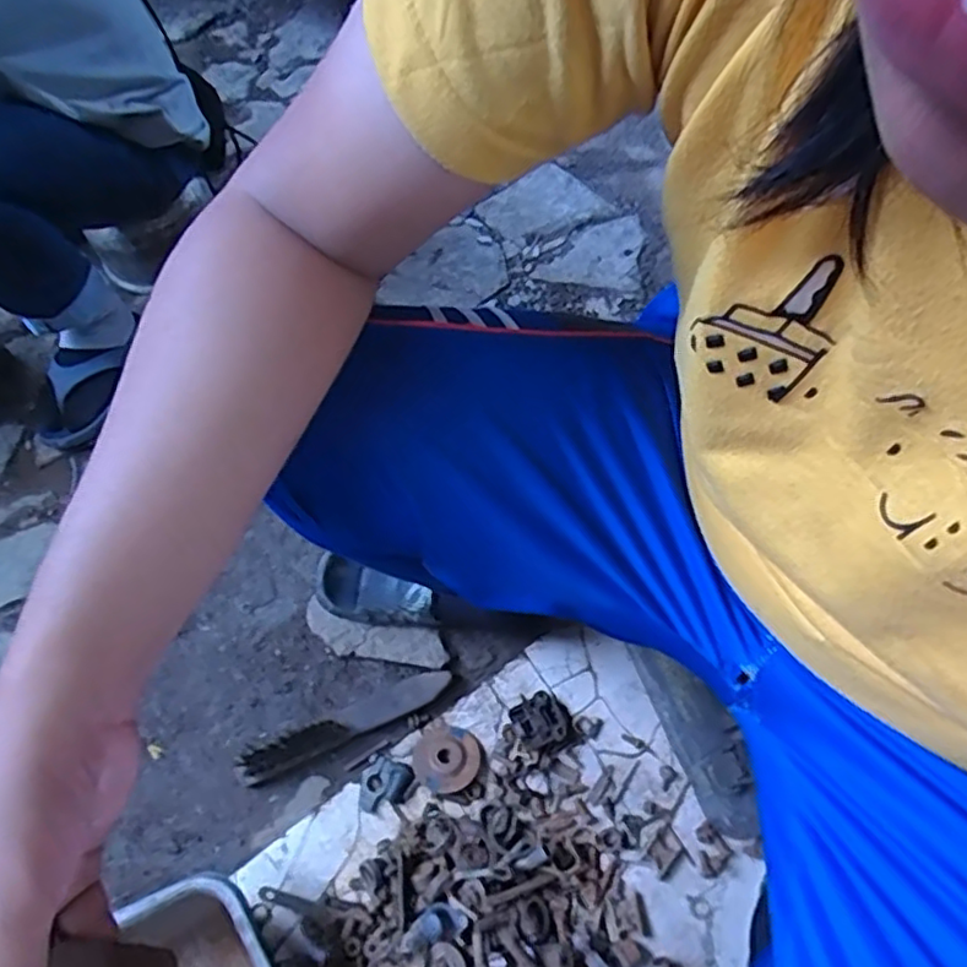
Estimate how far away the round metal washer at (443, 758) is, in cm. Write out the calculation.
Opposite edges: (463, 729), (432, 793)
Actual size ≈ 7.5 cm
Size in the image = √((463 - 432)² + (793 - 729)²) = 71 px
Focal length ≈ 720 px
Depth = focal length × actual size / size in the image = 720 × 7.5 / 71 = 76.1 cm
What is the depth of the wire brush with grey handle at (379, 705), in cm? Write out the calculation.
Opposite edges: (247, 787), (546, 620)
Actual size ≈ 37.3 cm
Size in the image = √((546 - 247)² + (787 - 620)²) = 342 px
Depth = focal length × actual size / size in the image = 720 × 37.3 / 342 = 78.5 cm
